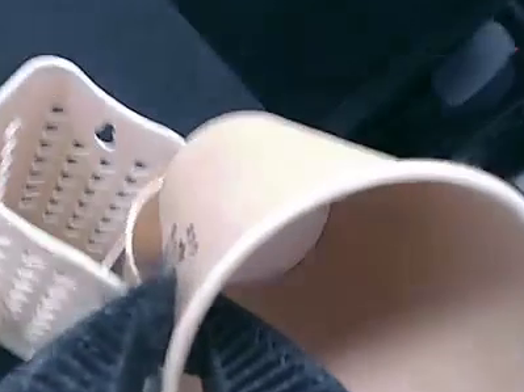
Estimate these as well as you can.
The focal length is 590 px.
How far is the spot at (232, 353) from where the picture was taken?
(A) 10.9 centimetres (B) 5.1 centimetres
(A)

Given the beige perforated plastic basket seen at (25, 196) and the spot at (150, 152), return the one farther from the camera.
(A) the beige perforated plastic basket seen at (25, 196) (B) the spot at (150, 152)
(A)

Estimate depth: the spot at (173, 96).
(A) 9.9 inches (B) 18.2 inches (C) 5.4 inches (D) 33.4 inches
(B)

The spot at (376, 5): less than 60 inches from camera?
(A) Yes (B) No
(A)

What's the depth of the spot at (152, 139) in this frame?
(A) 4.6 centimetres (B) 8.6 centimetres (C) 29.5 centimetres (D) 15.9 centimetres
(C)

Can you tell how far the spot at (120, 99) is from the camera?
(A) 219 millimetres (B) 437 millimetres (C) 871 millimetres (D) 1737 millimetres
(B)

